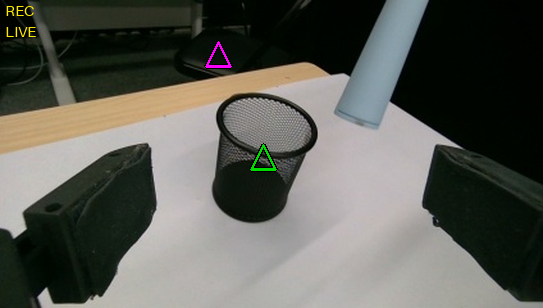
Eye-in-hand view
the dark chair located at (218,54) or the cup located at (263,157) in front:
The cup.
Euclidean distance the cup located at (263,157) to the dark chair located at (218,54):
92.6 cm.
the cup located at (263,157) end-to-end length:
12.6 cm.
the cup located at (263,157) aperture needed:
7.5 cm.
